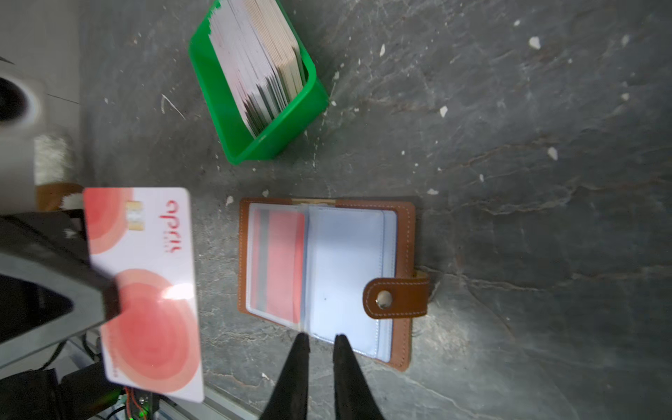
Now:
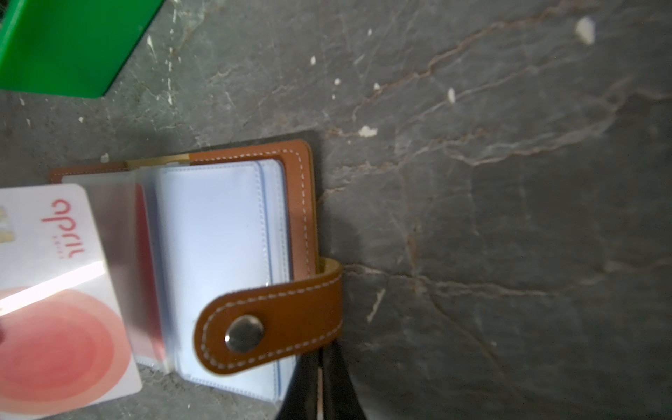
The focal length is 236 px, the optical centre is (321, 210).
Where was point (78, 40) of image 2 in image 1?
[278, 136]
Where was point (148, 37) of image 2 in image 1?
[305, 131]
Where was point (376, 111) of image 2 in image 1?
[438, 182]
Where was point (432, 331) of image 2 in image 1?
[469, 309]
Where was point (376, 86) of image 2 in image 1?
[439, 169]
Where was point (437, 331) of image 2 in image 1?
[472, 309]
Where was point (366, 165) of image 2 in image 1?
[431, 209]
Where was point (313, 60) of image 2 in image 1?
[403, 152]
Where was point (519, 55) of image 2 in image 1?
[518, 161]
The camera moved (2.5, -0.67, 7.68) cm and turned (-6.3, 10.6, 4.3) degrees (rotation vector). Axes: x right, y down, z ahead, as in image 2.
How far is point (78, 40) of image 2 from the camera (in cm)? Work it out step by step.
In image 1: (278, 136)
Lens distortion: small, but non-square pixels can throw off triangulation
Depth ≈ 9.5 cm
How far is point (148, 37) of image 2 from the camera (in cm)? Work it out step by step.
In image 1: (305, 131)
Lens distortion: small, but non-square pixels can throw off triangulation
Depth ≈ 11.0 cm
